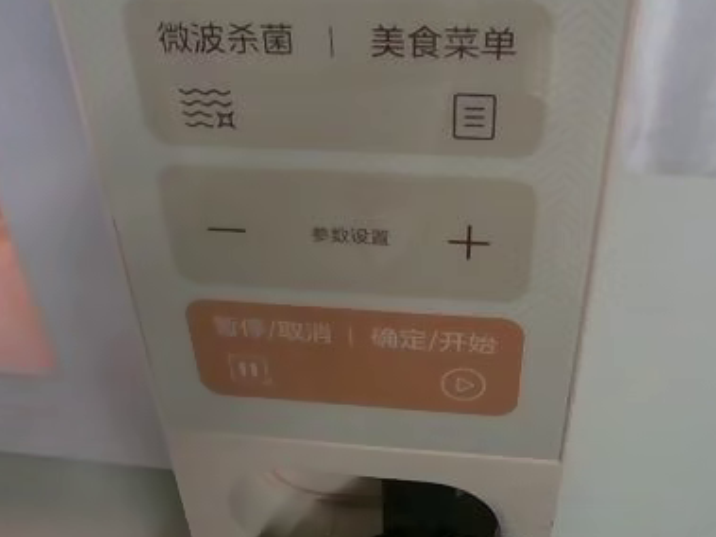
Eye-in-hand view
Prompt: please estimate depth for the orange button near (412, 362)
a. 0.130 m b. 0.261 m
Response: a. 0.130 m

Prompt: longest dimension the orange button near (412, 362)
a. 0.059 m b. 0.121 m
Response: a. 0.059 m

